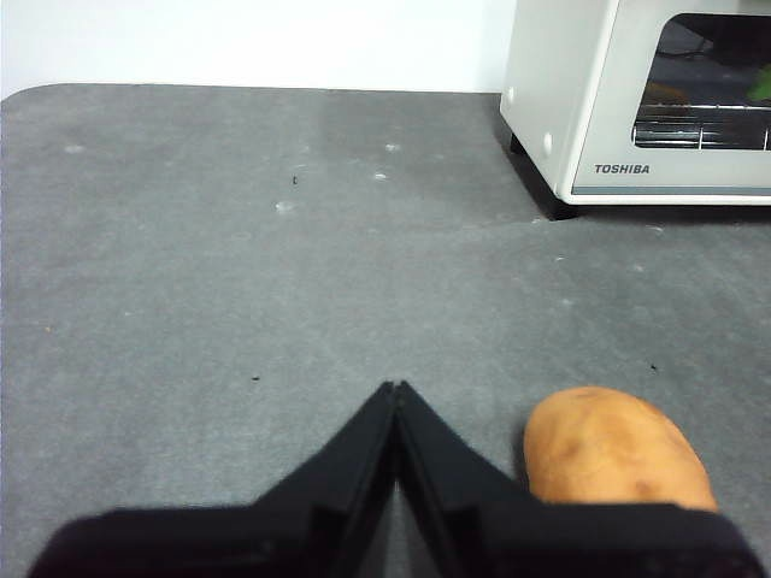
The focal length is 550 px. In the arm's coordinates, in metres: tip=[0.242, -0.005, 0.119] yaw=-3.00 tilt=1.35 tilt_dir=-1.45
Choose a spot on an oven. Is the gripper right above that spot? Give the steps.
Oven: at (637, 95)
Going straight down, the gripper lands: below the image
Offset right in the image: about 0.164 m
Offset up in the image: about 0.293 m
Image right, in the arm's axes = (cos(yaw), sin(yaw)) = (cos(-3.00), sin(-3.00)) = (-0.990, -0.141)
Image up, in the arm's axes = (-sin(yaw), cos(yaw)) = (0.141, -0.990)
Move = offset right * image right + offset up * image up = 0.164 * (-0.990, -0.141) + 0.293 * (0.141, -0.990) = (-0.121, -0.313) m
New position = tip + move = (0.242, -0.005) + (-0.121, -0.313) = (0.121, -0.318) m
Distance to move = sqrt((-0.121)^2 + (-0.313)^2) = 0.336 m
Lined up (within 0.02 m)? 0.336 >= 0.02, so no
